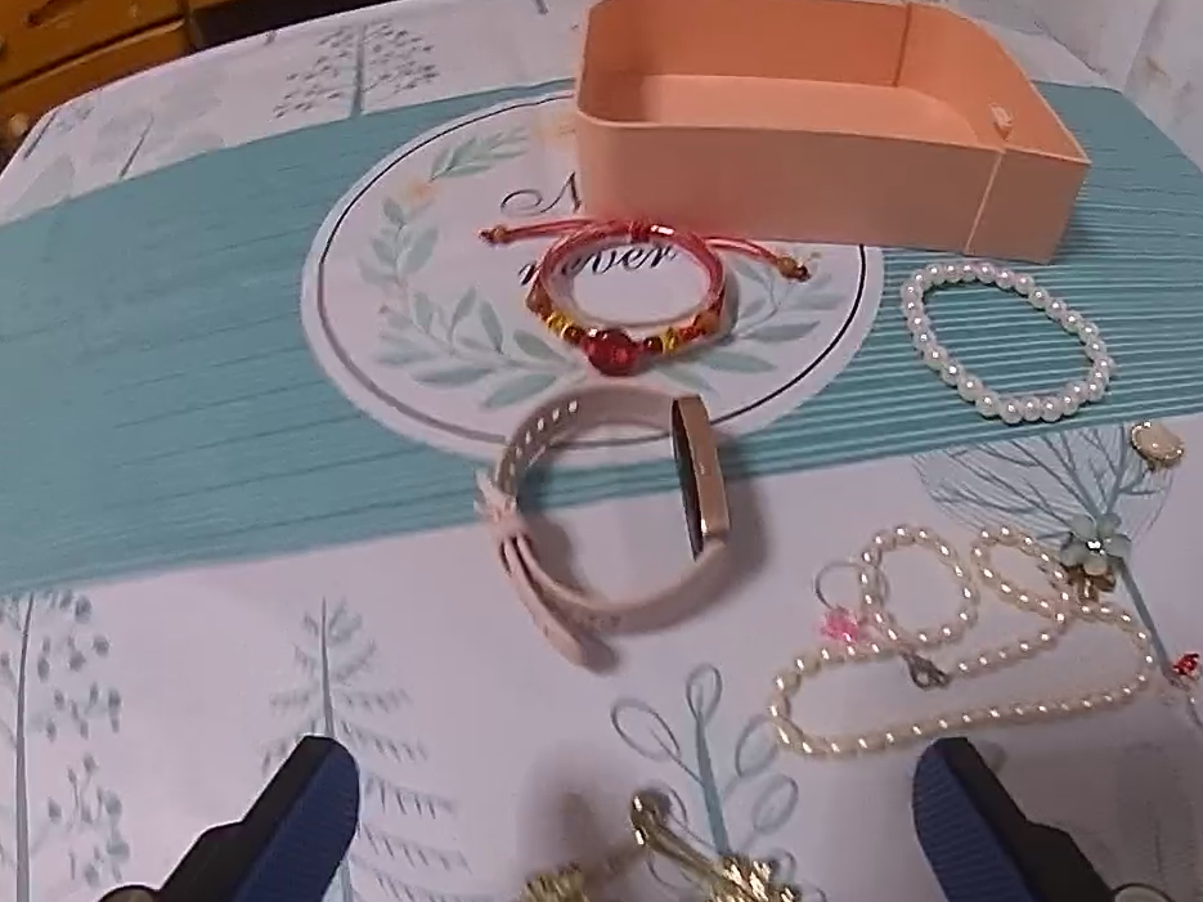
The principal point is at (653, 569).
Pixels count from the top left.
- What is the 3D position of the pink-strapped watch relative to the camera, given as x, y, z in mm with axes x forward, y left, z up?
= (179, 16, -21)
